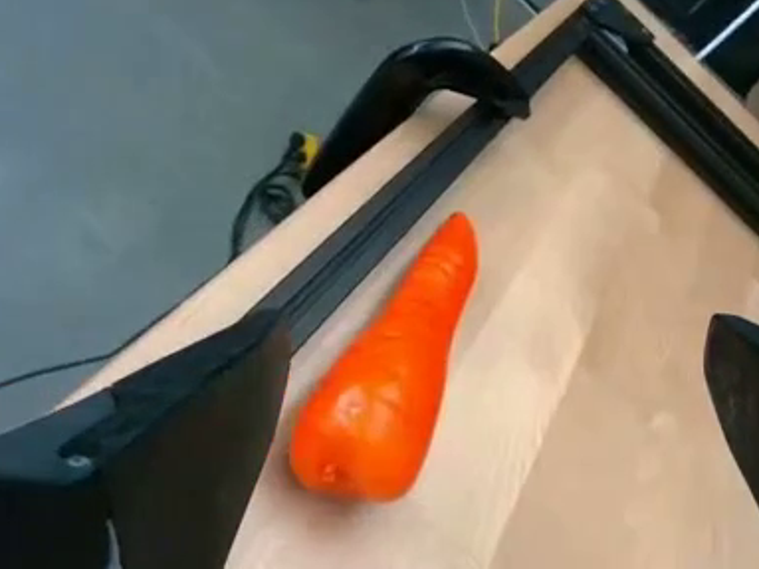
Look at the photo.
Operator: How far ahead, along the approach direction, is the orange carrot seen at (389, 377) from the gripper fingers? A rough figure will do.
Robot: about 3 inches
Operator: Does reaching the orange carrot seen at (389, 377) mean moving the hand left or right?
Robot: left
